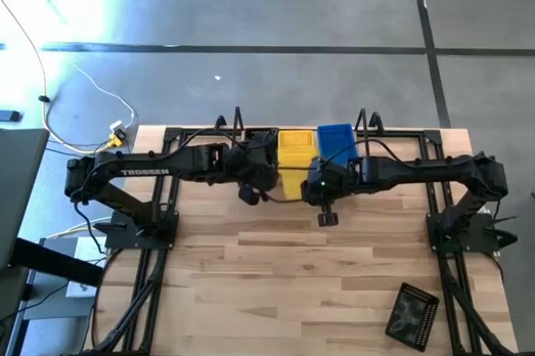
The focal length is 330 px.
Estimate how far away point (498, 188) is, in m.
0.67
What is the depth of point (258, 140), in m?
0.82
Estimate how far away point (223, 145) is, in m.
0.73
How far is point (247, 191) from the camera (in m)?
0.85
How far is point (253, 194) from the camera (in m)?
0.84
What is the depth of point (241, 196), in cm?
86.4
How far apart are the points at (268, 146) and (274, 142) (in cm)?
1.8
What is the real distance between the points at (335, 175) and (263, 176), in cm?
17.8
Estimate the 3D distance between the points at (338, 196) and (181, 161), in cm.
37.0
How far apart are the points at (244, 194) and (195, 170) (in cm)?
19.5
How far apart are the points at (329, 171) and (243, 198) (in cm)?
26.7
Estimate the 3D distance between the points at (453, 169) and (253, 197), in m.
0.47
